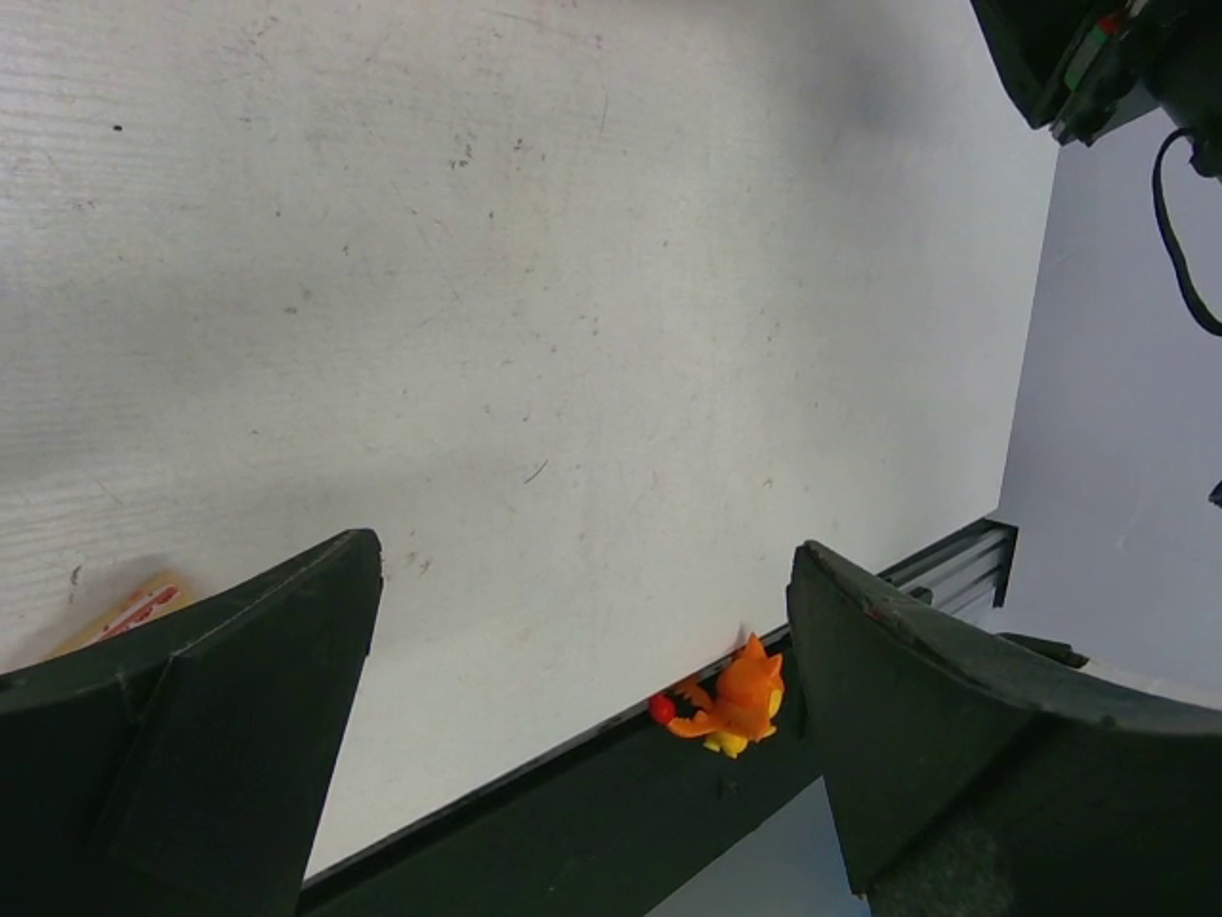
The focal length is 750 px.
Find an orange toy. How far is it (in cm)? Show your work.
Pixel: (732, 721)
Opposite edges: (680, 736), (780, 673)
Apparent size = √((780 - 680)² + (736 - 673)²) = 118 px
Physical size ≈ 7.1 cm
Distance = focal length × physical size / apparent size = 750 × 7.1 / 118 = 45.1 cm
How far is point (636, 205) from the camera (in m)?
0.33
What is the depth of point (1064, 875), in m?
0.06
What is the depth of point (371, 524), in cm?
27.0
